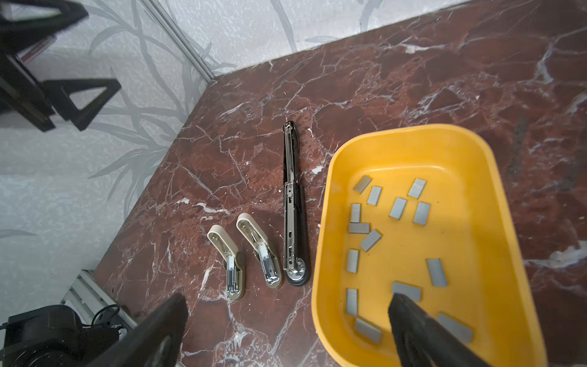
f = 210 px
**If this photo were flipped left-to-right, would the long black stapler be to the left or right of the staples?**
Right

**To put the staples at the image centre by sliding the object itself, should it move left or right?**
Left

